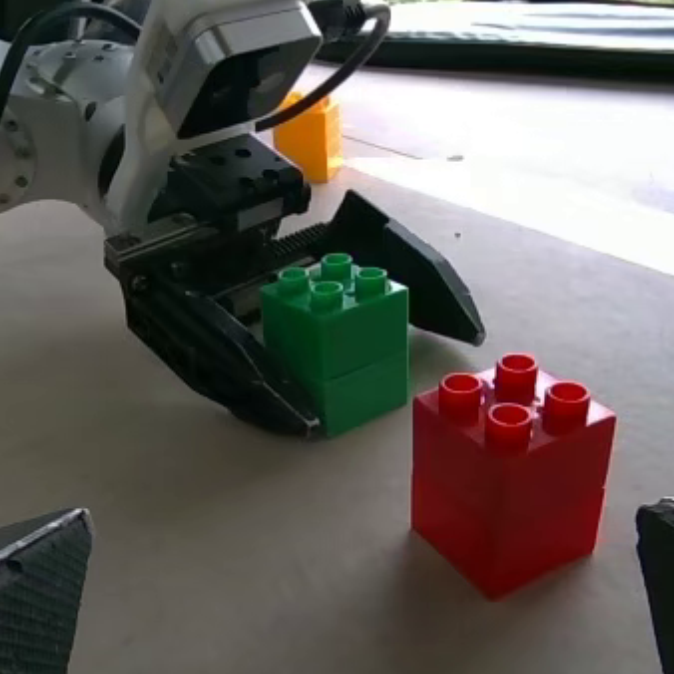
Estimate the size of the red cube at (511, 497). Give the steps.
Physical span ≈ 5.4 cm
Edges: (509, 593), (516, 354)
Span in pixels = √((516 − 509)² + (593 − 354)²) = 239 px
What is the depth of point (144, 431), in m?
0.236
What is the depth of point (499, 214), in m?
0.370
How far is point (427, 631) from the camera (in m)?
0.164
